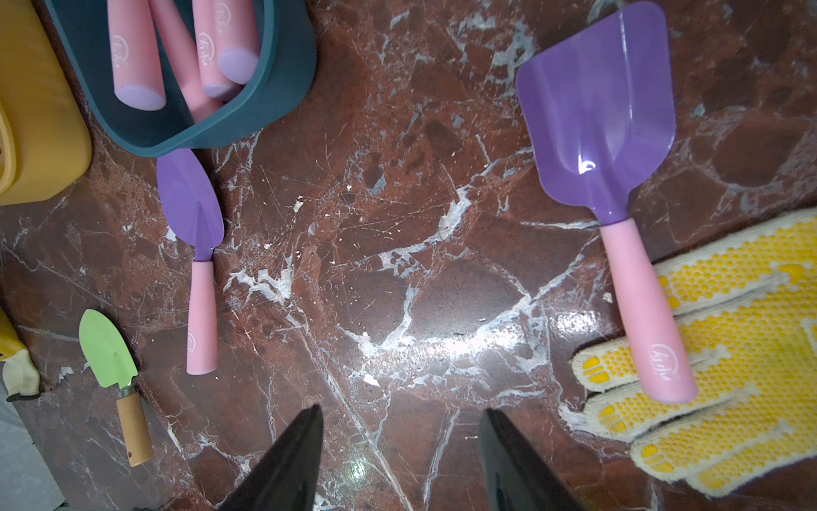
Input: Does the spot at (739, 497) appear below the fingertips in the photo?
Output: yes
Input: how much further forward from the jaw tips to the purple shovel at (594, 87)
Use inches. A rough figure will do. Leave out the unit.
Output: 5
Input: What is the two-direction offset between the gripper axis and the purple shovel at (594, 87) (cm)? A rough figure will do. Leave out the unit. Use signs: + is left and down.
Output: -11, -9
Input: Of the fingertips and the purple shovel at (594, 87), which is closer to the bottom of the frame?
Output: the fingertips
